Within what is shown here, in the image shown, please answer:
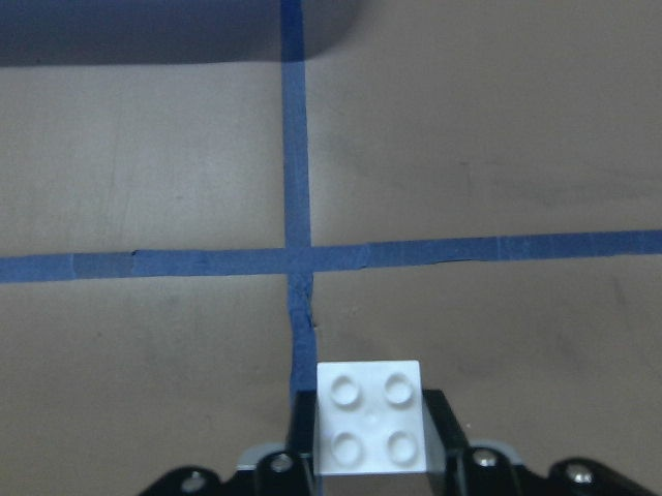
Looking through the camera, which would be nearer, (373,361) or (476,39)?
(373,361)

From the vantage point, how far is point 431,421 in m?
0.139

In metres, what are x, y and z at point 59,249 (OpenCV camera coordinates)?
(-0.104, 0.001, 0.183)

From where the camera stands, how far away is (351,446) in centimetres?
13.9

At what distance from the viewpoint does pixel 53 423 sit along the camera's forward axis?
16.5cm

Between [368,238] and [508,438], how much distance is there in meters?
0.087

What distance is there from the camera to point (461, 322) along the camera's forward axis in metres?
0.178

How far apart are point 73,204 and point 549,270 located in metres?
0.187

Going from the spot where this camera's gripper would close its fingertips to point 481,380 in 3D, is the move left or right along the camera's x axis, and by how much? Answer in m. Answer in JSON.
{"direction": "right", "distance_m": 0.041}

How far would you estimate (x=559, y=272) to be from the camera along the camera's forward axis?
0.184 metres

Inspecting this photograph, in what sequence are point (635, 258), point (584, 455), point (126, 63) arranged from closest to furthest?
point (584, 455), point (635, 258), point (126, 63)

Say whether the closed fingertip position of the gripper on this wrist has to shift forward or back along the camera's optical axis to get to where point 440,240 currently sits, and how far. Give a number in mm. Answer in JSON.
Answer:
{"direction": "forward", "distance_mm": 27}

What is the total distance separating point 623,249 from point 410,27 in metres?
0.130

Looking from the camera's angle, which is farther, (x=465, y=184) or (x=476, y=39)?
(x=476, y=39)

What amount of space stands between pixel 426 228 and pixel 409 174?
2.4 cm

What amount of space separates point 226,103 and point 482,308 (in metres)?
0.133

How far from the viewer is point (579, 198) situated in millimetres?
193

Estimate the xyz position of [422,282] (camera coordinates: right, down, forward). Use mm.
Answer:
(34, 13, 182)

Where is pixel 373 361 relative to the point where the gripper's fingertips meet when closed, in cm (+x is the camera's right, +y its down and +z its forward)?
(0.3, -1.7, 1.3)

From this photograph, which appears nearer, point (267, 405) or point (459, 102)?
point (267, 405)

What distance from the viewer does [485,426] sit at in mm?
168

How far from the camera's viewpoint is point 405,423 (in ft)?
0.465

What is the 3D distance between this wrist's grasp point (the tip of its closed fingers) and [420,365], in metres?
0.028

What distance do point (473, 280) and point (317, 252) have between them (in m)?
0.060

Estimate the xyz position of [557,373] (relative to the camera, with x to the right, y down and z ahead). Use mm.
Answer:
(81, 45, 173)

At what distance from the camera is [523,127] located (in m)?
0.202

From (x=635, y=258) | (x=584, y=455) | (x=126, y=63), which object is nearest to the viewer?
(x=584, y=455)
